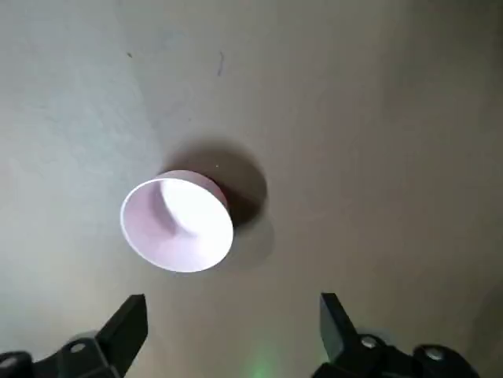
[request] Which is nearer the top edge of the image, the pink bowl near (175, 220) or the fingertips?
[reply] the pink bowl near (175, 220)
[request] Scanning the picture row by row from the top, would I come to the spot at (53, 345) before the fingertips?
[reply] no
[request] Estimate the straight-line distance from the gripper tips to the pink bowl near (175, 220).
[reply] 23.4 cm
